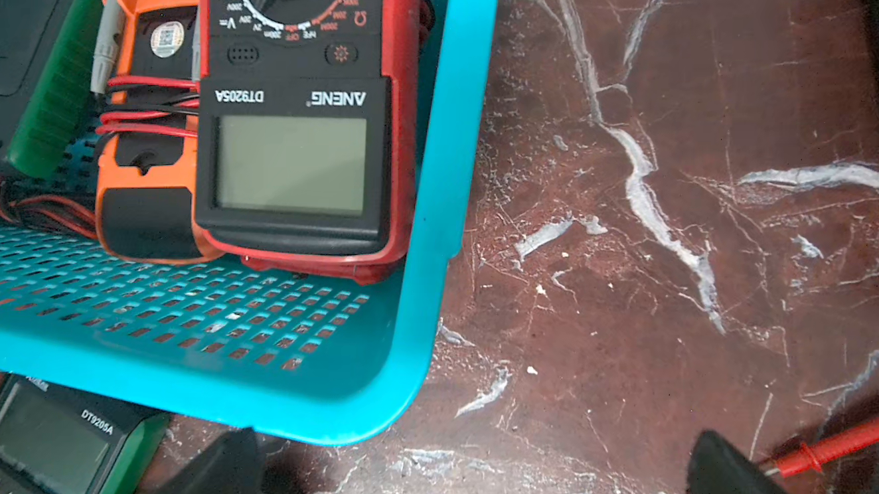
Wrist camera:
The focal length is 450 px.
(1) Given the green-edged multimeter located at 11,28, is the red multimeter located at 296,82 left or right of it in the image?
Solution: right
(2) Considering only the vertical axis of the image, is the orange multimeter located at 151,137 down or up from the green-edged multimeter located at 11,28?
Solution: down
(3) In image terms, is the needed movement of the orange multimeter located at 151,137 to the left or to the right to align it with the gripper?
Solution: right
